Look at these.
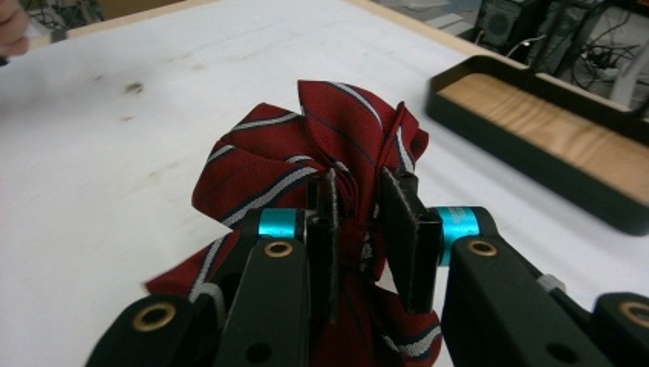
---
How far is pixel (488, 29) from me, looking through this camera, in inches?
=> 55.6 inches.
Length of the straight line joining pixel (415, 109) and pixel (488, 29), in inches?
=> 54.1 inches.
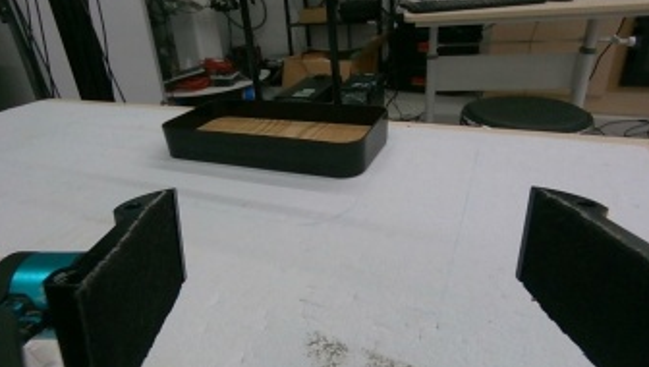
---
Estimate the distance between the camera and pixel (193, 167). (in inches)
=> 14.7 inches.
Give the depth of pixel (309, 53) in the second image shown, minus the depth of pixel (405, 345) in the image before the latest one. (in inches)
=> 117.5 inches.
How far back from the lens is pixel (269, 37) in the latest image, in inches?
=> 135.3 inches.
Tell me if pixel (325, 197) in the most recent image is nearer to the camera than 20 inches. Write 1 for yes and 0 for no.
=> 1
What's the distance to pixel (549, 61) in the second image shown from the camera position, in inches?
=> 69.7 inches.
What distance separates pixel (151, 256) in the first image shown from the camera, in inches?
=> 8.7 inches.
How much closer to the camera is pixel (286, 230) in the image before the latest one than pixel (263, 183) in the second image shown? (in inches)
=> 10.2 inches.
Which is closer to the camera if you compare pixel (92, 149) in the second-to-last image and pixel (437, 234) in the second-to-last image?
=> Pixel (437, 234) in the second-to-last image.
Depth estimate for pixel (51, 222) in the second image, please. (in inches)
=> 11.7 inches.
